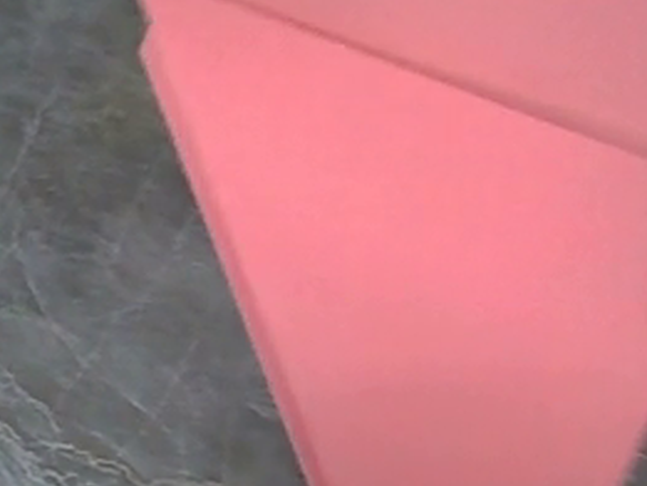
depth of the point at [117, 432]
15.6 cm

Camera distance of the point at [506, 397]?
15.0 cm

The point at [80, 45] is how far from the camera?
17.4 cm

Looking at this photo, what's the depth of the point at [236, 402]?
15.6 cm

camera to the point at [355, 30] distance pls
16.5 cm

